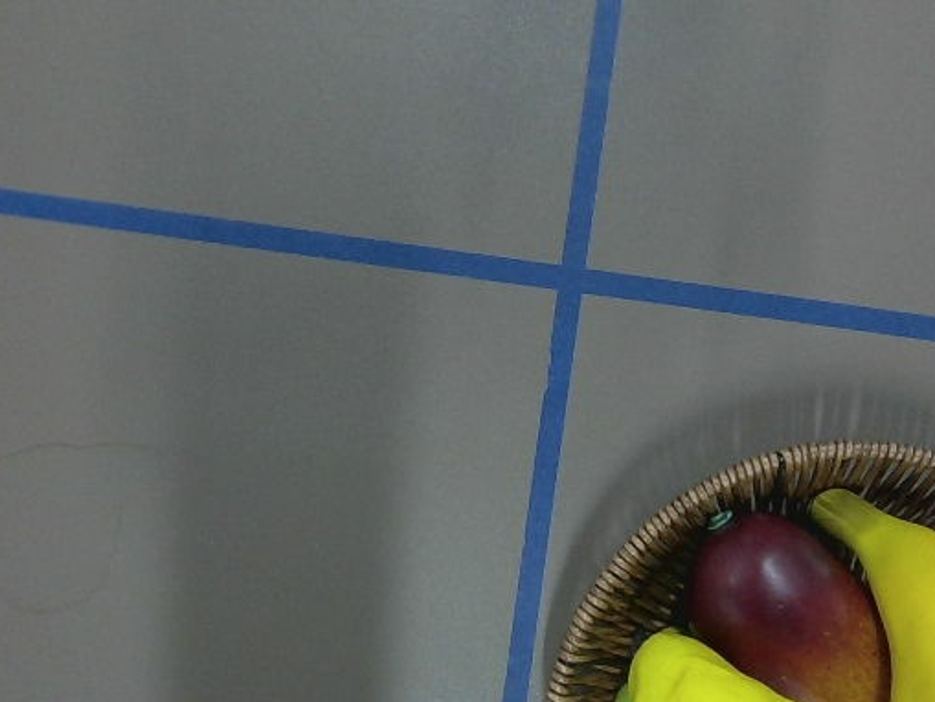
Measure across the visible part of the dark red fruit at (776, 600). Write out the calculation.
True span: about 7.3 cm
Opposite edges: (696, 555), (887, 664)
Span in pixels = sqrt((887 - 696)^2 + (664 - 555)^2) = 220 px
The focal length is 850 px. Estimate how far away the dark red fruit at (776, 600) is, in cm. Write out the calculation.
Distance from the camera = focal length * true span / span in pixels = 850 * 7.3 / 220 = 28.2 cm
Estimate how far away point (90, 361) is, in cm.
33.8
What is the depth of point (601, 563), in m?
0.350
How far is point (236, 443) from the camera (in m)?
0.342
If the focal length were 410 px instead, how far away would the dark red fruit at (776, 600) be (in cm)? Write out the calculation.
Distance from the camera = focal length * true span / span in pixels = 410 * 7.3 / 220 = 13.6 cm
